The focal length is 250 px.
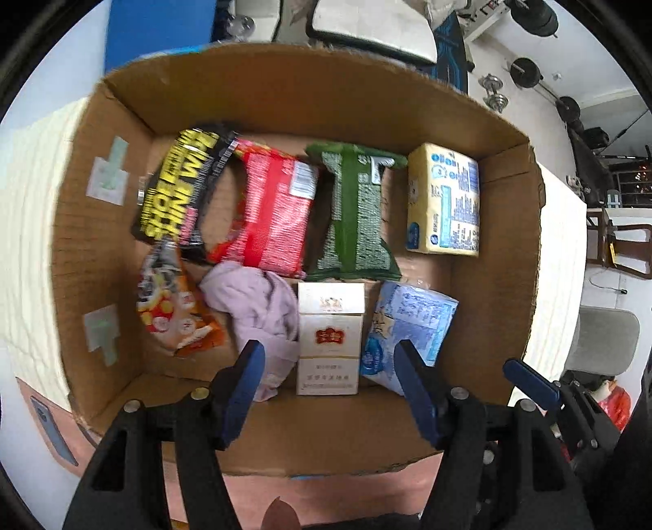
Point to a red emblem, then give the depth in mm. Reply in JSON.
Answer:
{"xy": [330, 338], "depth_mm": 210}

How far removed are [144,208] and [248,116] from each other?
113 millimetres

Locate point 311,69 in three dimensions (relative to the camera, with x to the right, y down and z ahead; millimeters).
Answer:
(-11, -125, 111)

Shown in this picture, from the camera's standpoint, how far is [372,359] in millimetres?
209

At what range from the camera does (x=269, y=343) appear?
17.4cm

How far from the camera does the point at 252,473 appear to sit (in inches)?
4.28

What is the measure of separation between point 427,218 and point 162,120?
243mm

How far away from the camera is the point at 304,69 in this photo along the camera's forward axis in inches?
4.38

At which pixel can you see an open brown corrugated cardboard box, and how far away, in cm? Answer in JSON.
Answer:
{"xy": [310, 98], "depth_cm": 14.2}

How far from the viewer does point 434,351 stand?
0.196m

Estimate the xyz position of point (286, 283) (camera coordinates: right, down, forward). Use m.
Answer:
(-0.035, 0.005, 0.200)

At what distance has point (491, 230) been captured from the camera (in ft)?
0.609

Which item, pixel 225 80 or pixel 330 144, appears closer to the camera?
pixel 225 80

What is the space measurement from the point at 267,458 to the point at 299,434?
0.108 feet

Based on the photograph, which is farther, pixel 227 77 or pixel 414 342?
pixel 414 342

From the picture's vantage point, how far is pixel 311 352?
208 millimetres

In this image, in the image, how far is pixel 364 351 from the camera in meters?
0.218

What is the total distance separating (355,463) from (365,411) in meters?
0.062

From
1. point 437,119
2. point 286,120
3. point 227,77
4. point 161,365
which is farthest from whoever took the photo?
point 161,365
